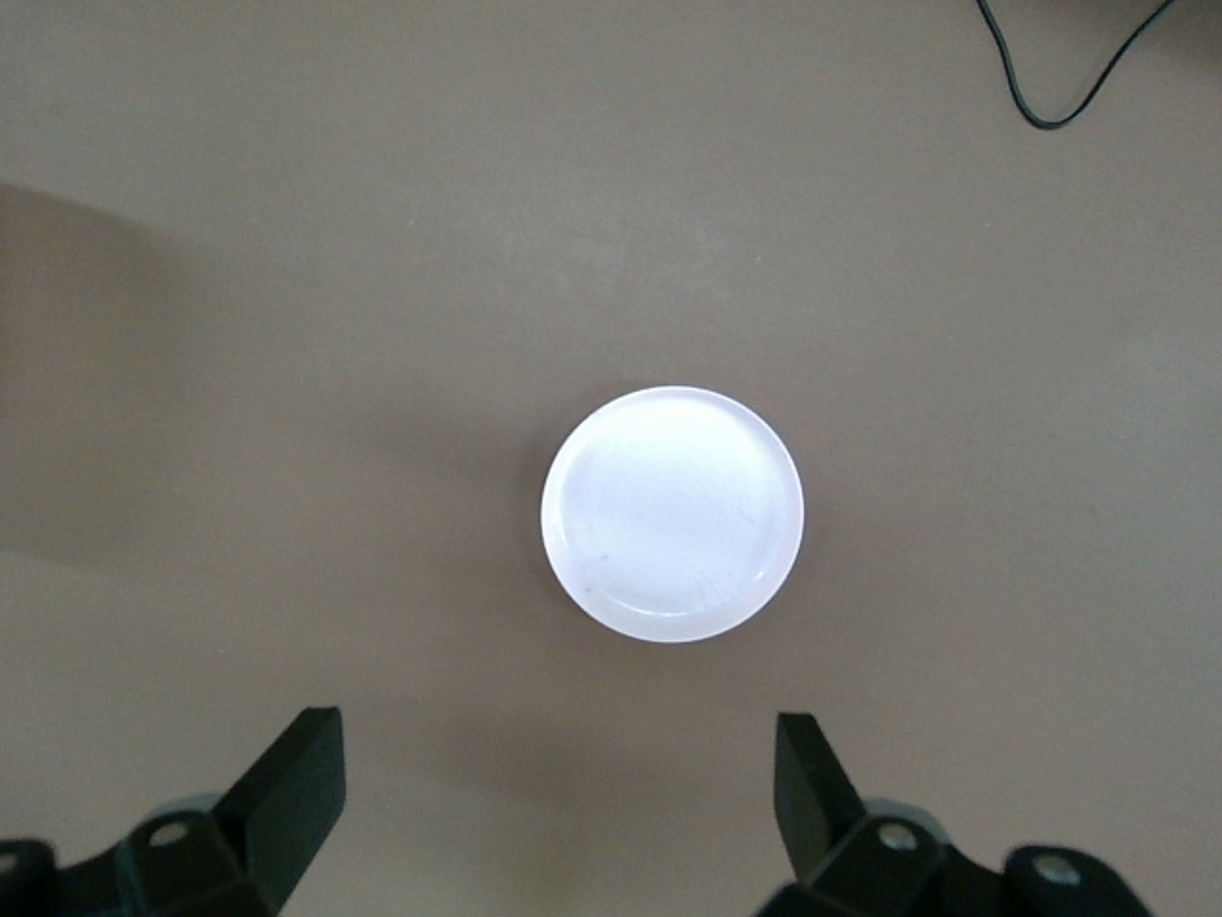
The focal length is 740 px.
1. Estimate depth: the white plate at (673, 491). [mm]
~531 mm
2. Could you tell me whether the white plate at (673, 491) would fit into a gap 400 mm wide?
yes
